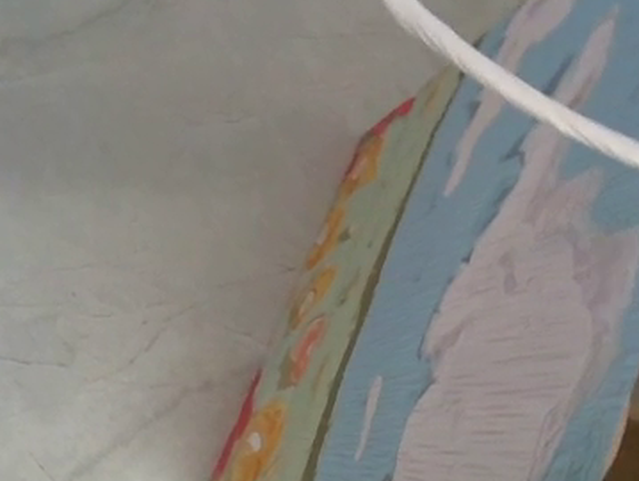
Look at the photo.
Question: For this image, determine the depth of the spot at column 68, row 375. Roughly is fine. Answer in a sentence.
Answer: The spot at column 68, row 375 lies at roughly 12 in from the camera.

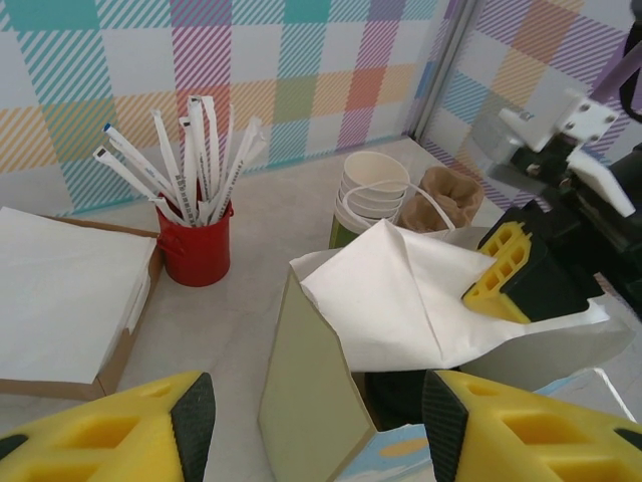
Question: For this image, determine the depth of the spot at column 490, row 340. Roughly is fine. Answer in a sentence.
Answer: The spot at column 490, row 340 lies at roughly 11 in from the camera.

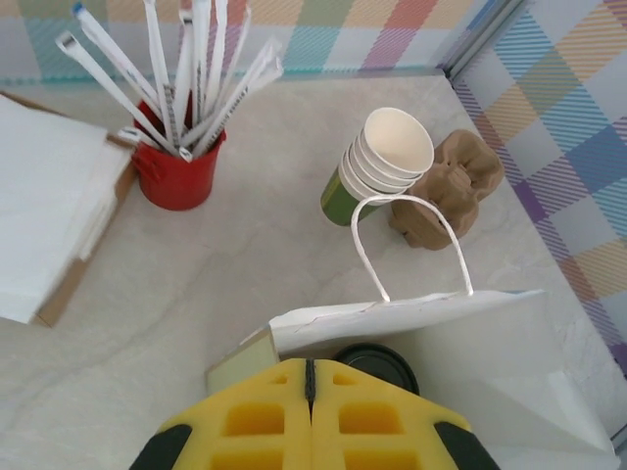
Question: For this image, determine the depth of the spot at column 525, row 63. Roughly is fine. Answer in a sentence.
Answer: The spot at column 525, row 63 lies at roughly 29 in from the camera.

